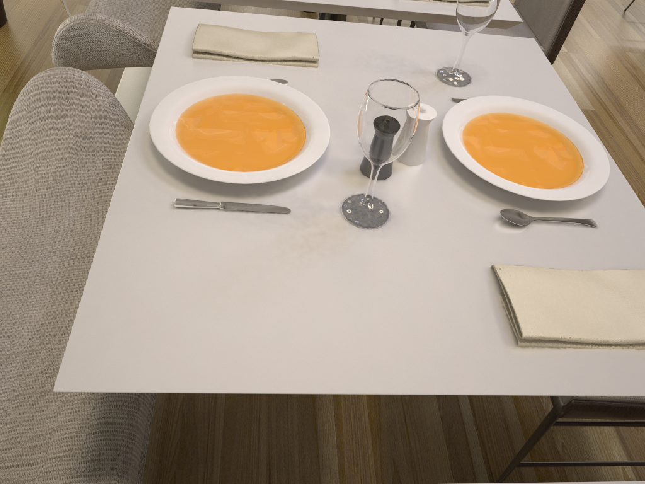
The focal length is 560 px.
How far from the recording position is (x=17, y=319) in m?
1.04

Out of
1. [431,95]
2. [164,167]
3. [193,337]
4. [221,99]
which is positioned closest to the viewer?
[193,337]

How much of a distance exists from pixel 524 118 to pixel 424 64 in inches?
11.0

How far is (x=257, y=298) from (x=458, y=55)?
0.77m

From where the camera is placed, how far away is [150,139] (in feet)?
3.27

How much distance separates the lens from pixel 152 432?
4.55 feet

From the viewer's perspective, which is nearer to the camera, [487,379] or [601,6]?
[487,379]

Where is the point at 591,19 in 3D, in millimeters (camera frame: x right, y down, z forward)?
(1688, -1248, 3506)

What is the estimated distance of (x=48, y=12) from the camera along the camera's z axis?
278 centimetres

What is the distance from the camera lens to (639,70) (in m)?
3.09

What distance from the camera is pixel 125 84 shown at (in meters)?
2.38

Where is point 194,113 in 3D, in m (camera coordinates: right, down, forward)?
(-0.24, -0.19, 1.03)

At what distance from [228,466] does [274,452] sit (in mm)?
115

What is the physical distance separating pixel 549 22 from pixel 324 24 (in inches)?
44.7

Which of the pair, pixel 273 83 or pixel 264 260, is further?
pixel 273 83

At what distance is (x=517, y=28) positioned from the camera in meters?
2.20

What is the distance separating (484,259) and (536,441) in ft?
1.86

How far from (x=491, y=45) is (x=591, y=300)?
2.66 feet

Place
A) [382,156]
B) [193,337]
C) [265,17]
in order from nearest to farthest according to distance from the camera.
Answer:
[193,337] < [382,156] < [265,17]

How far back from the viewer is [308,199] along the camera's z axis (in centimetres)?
94

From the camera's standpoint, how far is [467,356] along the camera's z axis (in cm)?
75

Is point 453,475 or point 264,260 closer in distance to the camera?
point 264,260

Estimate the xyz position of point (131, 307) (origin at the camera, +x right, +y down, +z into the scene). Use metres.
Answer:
(-0.25, 0.12, 0.75)
